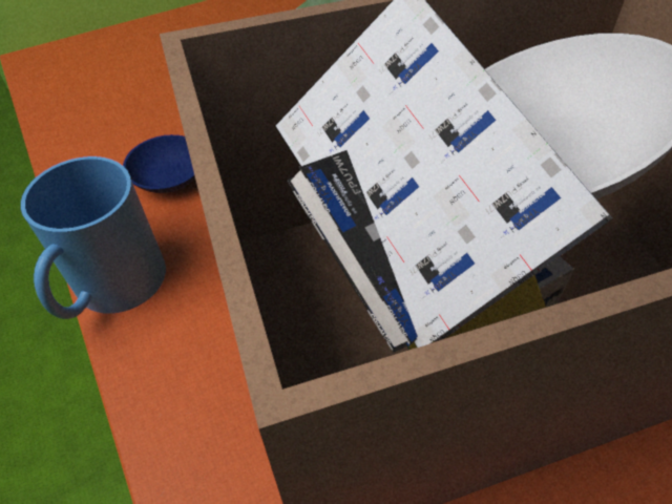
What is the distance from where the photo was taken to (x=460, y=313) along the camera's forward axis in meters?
0.315

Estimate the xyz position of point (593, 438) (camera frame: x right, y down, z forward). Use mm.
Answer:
(184, 133, 404)

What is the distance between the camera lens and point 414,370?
0.753ft

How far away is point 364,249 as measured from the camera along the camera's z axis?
33.2cm

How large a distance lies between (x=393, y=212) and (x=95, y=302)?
0.303 metres

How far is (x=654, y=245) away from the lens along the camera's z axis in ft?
1.742

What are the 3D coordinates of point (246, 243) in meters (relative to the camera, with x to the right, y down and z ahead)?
(-0.088, -0.009, 0.560)

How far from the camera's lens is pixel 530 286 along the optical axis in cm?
37.6

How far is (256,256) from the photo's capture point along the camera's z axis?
0.549 meters

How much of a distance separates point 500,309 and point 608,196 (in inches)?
11.01

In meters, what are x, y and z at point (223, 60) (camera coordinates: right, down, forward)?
(-0.082, -0.139, 0.414)

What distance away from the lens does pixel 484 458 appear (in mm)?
350

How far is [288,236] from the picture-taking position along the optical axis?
0.564 metres

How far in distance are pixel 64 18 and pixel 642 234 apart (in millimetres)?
783

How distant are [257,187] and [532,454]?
1.023 feet

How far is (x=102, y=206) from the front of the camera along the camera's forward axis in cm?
52.3
